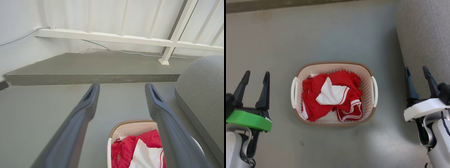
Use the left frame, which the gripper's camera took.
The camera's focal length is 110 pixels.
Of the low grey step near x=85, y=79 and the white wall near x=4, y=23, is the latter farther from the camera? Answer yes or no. no
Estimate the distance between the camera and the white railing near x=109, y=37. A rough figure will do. 25 in
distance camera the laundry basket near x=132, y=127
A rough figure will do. 16 in
